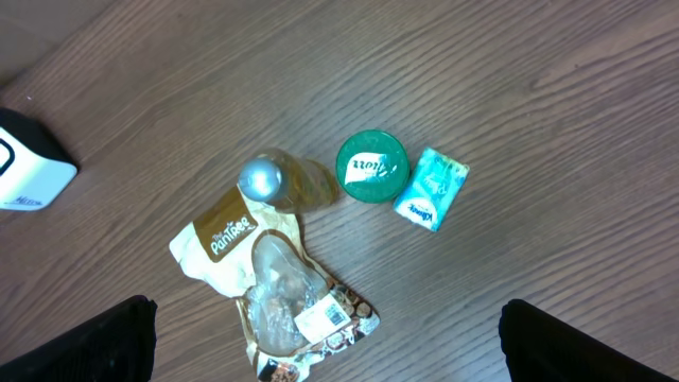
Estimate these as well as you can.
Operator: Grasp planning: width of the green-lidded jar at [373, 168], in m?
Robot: About 0.063 m.
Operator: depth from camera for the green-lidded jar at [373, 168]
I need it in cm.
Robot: About 29.9 cm.
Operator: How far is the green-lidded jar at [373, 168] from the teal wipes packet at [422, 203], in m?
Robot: About 0.083 m.
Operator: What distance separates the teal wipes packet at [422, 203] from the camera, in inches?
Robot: About 13.8 in.
